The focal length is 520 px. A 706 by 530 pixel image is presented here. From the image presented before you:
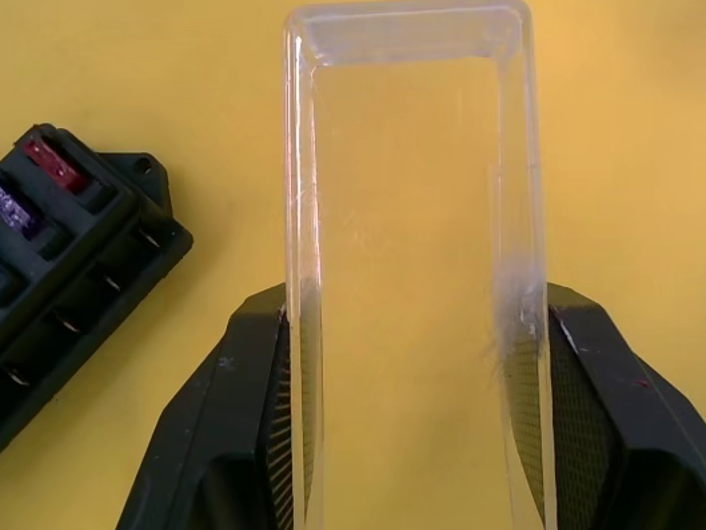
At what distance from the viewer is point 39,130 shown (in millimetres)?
137

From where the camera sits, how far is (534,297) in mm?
83

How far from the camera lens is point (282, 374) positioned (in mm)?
70

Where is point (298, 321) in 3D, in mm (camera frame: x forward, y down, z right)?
(83, 9, -9)

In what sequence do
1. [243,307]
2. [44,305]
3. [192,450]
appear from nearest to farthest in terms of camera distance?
[192,450], [243,307], [44,305]

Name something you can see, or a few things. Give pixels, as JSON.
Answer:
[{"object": "clear plastic cover", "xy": [415, 275]}]

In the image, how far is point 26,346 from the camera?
13.3 cm

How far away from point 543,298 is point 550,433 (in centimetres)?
2.0

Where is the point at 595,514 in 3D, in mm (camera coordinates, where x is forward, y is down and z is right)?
(64, 30, 30)

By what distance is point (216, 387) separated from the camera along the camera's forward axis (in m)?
0.067

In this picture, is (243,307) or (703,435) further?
(243,307)

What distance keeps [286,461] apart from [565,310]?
0.148ft

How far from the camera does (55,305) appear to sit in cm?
13.2

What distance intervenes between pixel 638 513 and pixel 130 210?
0.410 ft

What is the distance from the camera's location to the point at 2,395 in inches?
5.28

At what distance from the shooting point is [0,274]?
128 millimetres

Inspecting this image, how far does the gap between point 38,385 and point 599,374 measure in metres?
0.135

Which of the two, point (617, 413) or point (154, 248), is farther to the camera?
point (154, 248)
